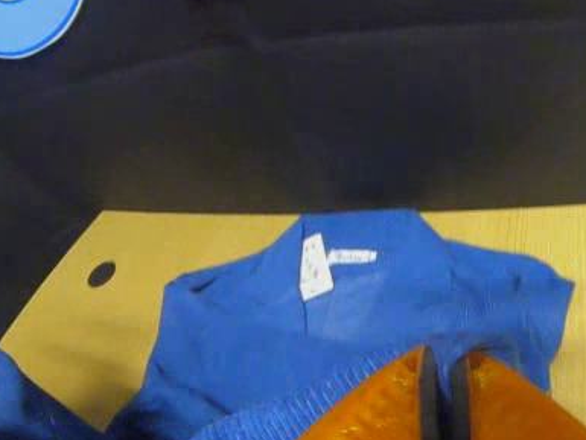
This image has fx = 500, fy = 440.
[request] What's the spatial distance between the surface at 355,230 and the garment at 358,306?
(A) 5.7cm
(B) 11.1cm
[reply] B
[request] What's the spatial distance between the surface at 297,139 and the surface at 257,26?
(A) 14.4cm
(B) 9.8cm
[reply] A
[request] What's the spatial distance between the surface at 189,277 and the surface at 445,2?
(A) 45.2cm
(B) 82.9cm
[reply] A
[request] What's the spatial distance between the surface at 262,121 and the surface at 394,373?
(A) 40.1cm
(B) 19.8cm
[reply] A
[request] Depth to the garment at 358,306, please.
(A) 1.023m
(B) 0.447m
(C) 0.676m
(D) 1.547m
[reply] B
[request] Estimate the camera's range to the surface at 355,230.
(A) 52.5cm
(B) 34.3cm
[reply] A
